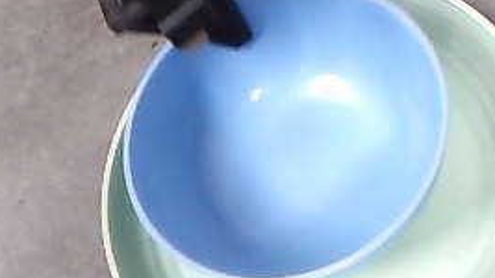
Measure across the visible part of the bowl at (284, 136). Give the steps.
Physical size ≈ 13.6 cm
Opposite edges: (150, 232), (427, 41)
Size in pixels = √((427 - 150)² + (232 - 41)²) = 336 px
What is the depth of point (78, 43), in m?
0.484
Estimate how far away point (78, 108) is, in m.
0.458
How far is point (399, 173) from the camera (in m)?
0.352
